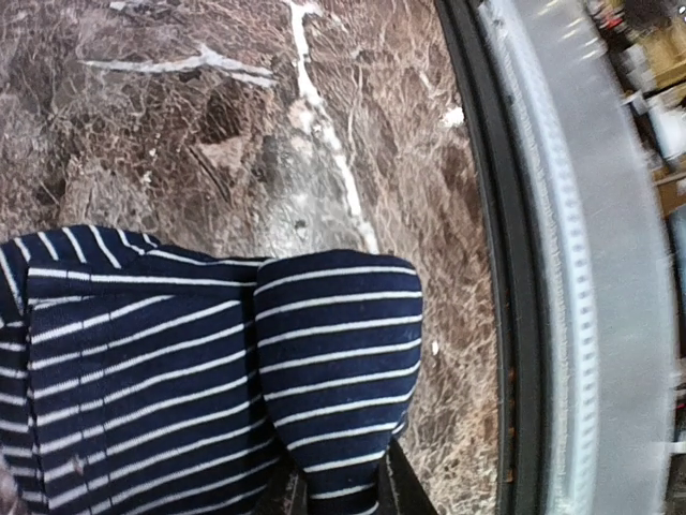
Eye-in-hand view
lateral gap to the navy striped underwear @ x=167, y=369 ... Left 4.4 cm
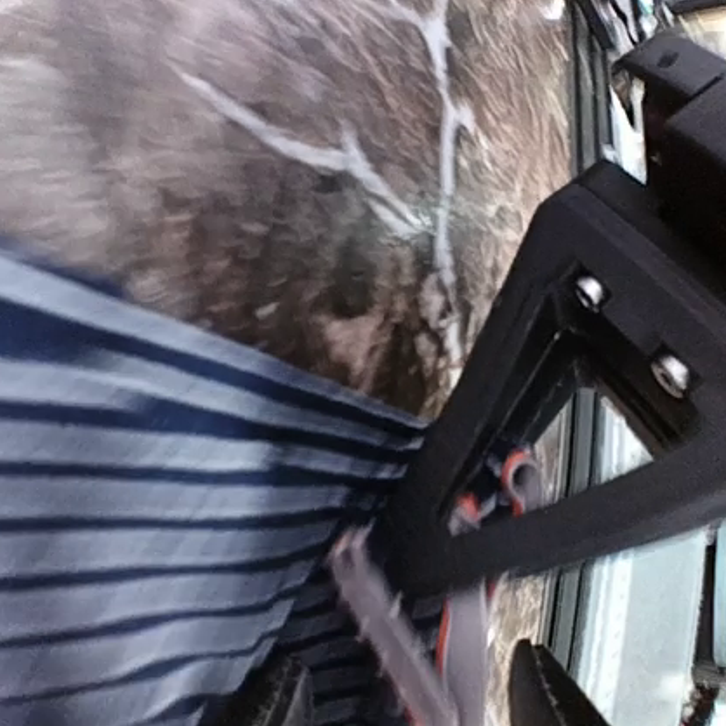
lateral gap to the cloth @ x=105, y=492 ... Left 4.4 cm
